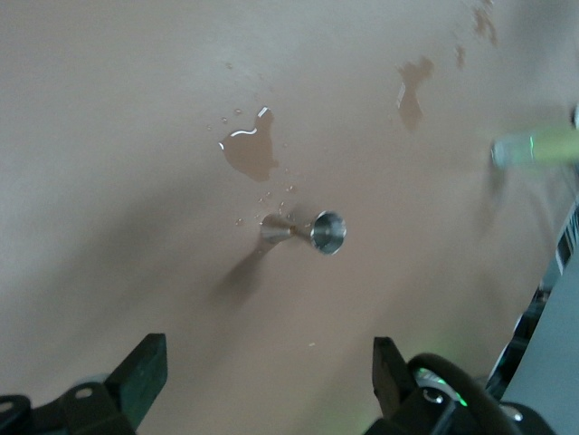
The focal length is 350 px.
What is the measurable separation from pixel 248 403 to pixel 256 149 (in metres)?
0.343

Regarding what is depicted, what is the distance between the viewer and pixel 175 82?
0.409m

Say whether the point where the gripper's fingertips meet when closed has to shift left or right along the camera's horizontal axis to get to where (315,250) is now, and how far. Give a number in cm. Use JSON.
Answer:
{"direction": "right", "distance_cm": 4.5}

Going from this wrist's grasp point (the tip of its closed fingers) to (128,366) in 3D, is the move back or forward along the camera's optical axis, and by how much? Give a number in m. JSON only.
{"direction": "back", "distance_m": 0.042}

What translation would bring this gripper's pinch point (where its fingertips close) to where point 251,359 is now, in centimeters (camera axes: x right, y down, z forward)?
(-4.5, 12.4, 30.8)

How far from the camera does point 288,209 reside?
0.501 metres

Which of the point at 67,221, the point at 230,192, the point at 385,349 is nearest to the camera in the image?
the point at 385,349

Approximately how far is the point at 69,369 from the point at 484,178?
32.84 inches

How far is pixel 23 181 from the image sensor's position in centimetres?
33.2

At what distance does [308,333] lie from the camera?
0.525 metres

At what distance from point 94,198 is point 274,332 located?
11.24 inches

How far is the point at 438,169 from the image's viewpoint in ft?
2.285

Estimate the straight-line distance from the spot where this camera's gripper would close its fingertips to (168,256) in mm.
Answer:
280

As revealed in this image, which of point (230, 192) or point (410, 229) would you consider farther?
point (410, 229)

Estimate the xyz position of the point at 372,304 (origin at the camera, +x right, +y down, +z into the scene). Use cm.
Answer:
(13.7, 14.1, 59.9)

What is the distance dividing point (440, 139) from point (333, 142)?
282 mm

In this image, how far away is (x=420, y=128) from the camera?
66.3cm

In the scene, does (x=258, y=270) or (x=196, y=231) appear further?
(x=258, y=270)

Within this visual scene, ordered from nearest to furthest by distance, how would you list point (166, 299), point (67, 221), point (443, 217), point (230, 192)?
point (67, 221) < point (166, 299) < point (230, 192) < point (443, 217)

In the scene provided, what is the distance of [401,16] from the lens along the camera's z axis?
626 mm

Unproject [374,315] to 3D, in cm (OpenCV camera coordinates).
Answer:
(14.0, 16.2, 60.1)

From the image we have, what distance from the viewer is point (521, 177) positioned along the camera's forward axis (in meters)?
0.893

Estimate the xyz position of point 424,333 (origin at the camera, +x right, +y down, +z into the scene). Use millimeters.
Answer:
(258, 219, 681)

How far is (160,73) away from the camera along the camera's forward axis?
1.311ft

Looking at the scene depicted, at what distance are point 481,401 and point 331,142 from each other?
1.556 ft

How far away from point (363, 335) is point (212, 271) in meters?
0.295

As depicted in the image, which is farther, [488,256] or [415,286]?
[488,256]
